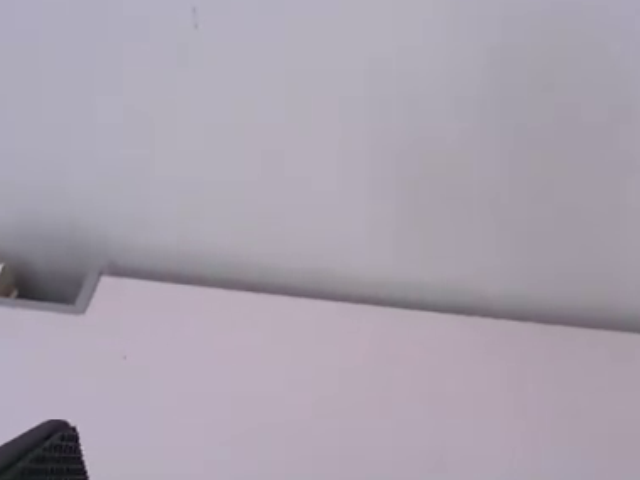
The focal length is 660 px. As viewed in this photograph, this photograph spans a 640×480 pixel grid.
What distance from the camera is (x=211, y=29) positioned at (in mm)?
328

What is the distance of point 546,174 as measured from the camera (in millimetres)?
369

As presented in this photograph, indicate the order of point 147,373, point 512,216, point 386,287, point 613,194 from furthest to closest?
point 386,287
point 147,373
point 512,216
point 613,194

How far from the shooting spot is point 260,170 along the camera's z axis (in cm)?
40.2

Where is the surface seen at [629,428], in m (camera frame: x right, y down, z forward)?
(0.197, 0.121, 0.406)

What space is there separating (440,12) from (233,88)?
11.8 centimetres

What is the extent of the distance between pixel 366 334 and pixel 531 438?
12.5 cm

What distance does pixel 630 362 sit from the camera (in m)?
0.435

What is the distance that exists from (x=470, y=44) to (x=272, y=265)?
8.81 inches

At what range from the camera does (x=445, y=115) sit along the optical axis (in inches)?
13.65

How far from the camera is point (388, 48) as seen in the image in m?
0.320

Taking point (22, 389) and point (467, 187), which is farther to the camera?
point (22, 389)

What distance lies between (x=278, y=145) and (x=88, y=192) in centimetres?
13.9

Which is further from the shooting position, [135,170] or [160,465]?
[135,170]

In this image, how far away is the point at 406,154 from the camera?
37.3 centimetres

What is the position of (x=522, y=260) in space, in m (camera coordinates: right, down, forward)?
(0.136, 0.014, 0.431)

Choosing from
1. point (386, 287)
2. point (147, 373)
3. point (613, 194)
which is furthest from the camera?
point (386, 287)

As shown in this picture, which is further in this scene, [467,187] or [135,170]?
[135,170]

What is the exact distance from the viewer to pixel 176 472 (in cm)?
39.1

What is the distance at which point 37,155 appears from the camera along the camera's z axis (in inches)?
16.55

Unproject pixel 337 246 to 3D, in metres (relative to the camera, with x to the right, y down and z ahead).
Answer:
(0.013, 0.004, 0.447)

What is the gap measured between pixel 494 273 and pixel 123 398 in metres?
0.250

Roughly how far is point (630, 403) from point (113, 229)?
0.364m
